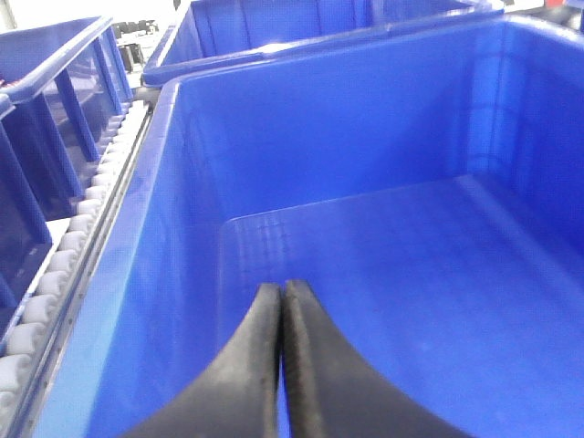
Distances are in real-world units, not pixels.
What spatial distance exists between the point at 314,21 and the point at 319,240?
0.575 metres

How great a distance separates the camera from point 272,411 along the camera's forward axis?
69 mm

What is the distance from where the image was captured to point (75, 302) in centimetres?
45.7

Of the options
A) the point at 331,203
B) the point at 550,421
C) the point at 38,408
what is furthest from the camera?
the point at 331,203

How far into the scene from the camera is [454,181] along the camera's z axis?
19.40 inches

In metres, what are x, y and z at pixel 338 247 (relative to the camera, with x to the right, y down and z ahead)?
(0.052, 0.045, 0.429)

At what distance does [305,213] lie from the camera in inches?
19.00

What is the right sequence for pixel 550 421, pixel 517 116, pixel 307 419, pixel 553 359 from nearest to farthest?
pixel 307 419
pixel 550 421
pixel 553 359
pixel 517 116

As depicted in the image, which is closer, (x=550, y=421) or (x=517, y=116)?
(x=550, y=421)

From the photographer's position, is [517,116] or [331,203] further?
[331,203]

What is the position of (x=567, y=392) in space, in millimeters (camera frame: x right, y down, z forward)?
(173, 118, 279)

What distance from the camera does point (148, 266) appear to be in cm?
22.0

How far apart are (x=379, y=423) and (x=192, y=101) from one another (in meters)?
0.384

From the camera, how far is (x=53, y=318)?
42.7 centimetres

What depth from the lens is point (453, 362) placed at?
0.308m

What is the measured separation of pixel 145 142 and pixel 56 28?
23.71 inches

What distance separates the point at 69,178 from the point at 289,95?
0.973ft

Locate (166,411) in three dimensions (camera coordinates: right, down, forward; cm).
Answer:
(-1.7, 3.1, 6.7)

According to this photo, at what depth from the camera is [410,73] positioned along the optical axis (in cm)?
42.7

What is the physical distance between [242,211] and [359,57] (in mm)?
196

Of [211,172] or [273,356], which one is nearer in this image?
[273,356]

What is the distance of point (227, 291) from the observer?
394 millimetres

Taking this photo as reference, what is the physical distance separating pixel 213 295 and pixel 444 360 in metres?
0.182
